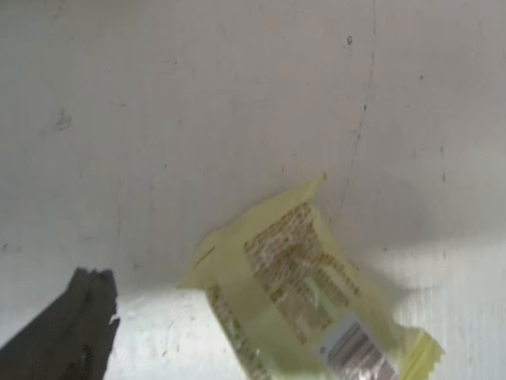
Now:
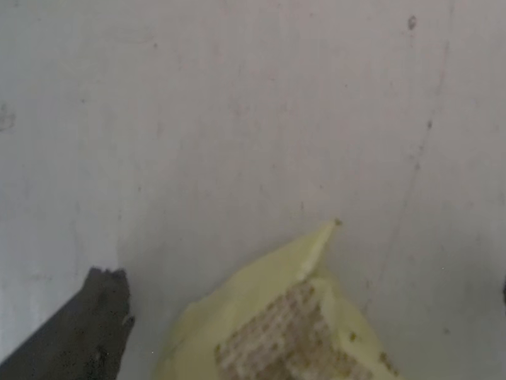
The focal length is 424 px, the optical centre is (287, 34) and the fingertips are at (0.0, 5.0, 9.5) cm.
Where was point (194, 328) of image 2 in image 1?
[222, 240]
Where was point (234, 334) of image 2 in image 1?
[257, 235]
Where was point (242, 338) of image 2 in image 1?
[264, 236]
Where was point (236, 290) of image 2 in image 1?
[251, 217]
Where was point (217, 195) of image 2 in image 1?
[222, 165]
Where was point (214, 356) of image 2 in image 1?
[244, 249]
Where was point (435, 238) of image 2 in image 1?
[373, 184]
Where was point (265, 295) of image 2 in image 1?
[279, 212]
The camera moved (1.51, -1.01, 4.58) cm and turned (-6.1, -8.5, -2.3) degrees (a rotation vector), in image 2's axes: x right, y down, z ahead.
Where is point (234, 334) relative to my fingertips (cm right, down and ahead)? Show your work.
Match in image 1: (257, 235)
Lens distortion: small
With the camera's turn undone = (257, 235) rotated by (6.1, 8.5, 2.3) degrees = (313, 182)
Disparity in y = 182 − 334 = -152 px
Pixels from centre = 182 − 34 = 148 px
Depth = (focal length × move down − pixels from centre × move ahead) / disparity = (424 × (-1.01) − 148 × 4.58) / (-152) = (-428.24 − 677.84) / (-152) = -1106.08 / (-152) = 7.3 cm
Right of the camera ≈ -1.0 cm
Down from the camera ≈ 4.8 cm
From the fingertips = (right, down, depth) − fingertips = (-1.0, 4.8, 7.3) − (0.0, 5.0, 9.5) = (-1.0, -0.2, -2.2) cm
If I closed now, would that point be between the fingertips? maybe
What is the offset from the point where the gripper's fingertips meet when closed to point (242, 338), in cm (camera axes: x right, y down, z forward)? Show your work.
Match in image 1: (264, 236)
Lens distortion: small
With the camera's turn undone = (264, 236) rotated by (6.1, 8.5, 2.3) degrees = (320, 184)
Disparity in y = 184 − 338 = -154 px
Pixels from centre = 184 − 34 = 150 px
Depth = (focal length × move down − pixels from centre × move ahead) / disparity = (424 × (-1.01) − 150 × 4.58) / (-154) = (-428.24 − 687) / (-154) = -1115.24 / (-154) = 7.2 cm
Right of the camera ≈ -0.8 cm
Down from the camera ≈ 4.9 cm
From the fingertips = (right, down, depth) − fingertips = (-0.8, 4.9, 7.2) − (0.0, 5.0, 9.5) = (-0.8, -0.1, -2.3) cm
If I closed now, would that point be between the fingertips? maybe
